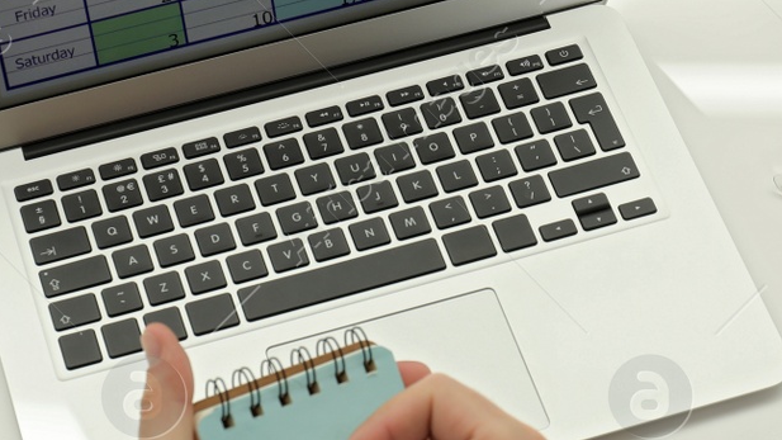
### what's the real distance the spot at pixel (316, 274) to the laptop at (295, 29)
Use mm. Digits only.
129

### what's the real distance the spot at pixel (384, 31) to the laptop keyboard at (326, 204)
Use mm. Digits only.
100

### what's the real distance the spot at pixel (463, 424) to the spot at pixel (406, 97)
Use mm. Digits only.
211

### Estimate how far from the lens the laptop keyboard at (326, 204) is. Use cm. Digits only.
113.4

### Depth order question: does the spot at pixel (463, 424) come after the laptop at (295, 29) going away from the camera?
No.

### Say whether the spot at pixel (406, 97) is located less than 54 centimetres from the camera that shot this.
No.

